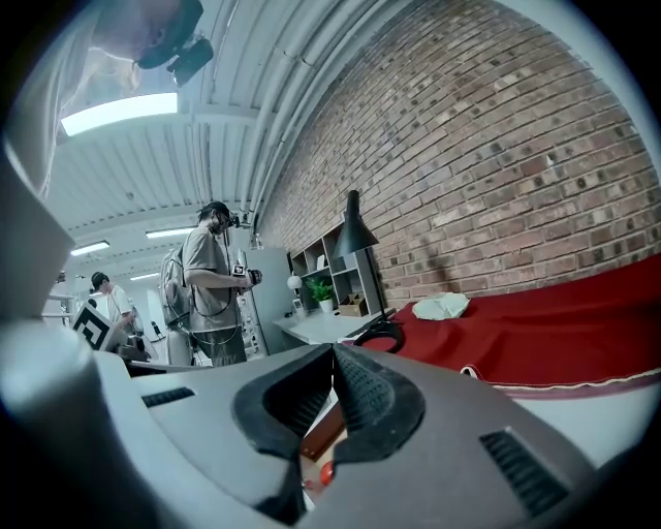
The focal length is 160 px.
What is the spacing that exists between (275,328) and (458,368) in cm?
172.6

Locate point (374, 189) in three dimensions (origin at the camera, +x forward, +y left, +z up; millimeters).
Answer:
(820, -235, 434)

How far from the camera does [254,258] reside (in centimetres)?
166.9

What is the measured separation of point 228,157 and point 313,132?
4.604ft

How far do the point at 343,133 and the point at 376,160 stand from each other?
40.7 cm

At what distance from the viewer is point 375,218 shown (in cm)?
85.5

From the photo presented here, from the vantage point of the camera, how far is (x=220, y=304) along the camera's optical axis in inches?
27.94

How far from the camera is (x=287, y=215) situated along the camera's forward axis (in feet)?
6.103

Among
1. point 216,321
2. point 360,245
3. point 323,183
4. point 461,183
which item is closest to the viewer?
point 360,245

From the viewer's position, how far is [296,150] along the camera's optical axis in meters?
1.463

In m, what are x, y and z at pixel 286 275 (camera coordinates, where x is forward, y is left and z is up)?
(1.810, 0.548, -0.111)

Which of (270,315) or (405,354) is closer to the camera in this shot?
(405,354)

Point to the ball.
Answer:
(327, 474)

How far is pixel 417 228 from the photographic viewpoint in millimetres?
668

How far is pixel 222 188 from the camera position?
222.5cm

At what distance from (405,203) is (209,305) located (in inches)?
43.80

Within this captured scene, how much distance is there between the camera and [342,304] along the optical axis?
100.1 centimetres

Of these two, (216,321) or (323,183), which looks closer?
(216,321)
